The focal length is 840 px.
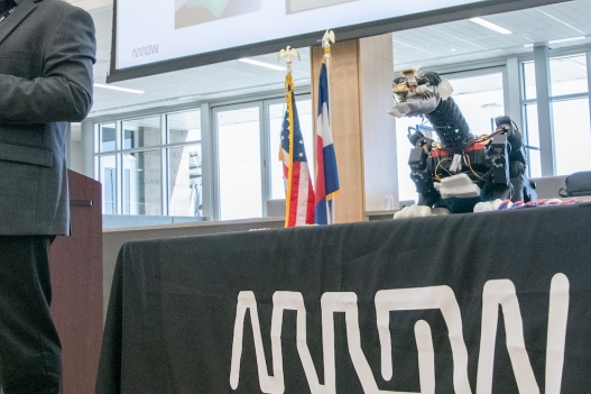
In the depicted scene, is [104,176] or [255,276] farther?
[104,176]

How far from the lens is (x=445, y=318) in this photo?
1.22 meters

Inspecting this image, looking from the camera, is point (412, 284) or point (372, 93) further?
point (372, 93)

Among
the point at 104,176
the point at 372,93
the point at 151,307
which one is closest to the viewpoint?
the point at 151,307

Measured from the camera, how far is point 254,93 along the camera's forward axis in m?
13.8

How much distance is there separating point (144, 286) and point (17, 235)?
1.18 ft

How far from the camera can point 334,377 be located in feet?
4.61

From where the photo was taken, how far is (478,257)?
118cm

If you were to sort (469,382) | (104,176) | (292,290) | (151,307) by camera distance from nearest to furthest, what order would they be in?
(469,382)
(292,290)
(151,307)
(104,176)

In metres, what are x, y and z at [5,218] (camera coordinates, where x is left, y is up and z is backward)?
(0.65, -0.04, -1.97)

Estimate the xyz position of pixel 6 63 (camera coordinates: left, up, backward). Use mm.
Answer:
(705, 330, -2103)

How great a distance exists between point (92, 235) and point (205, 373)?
1.79 meters

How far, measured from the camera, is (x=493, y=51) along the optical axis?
1107cm

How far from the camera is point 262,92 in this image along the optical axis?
13.7m

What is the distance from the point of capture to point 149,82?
1276 cm

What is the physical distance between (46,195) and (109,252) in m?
2.52

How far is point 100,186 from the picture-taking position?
3.36 m

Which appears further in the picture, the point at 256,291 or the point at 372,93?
the point at 372,93

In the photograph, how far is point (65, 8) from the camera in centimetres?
217

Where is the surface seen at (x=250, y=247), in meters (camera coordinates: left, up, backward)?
(0.08, -0.09, -1.59)

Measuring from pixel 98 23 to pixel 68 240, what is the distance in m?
4.91

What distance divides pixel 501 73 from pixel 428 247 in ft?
35.2

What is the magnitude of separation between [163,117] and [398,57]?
564cm
